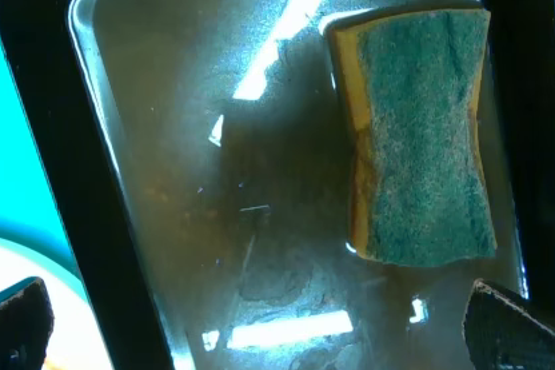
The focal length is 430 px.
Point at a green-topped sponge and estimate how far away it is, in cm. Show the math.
Position in the image: (419, 138)
Opposite edges: (405, 9), (428, 266)
Size in pixels = sqrt((428 - 405)^2 + (266 - 9)^2) = 258 px
Real size ≈ 9.6 cm
Distance = focal length * real size / size in pixels = 430 * 9.6 / 258 = 16.0 cm
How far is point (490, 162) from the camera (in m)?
0.18
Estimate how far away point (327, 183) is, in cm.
19.4
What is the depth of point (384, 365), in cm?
20.8
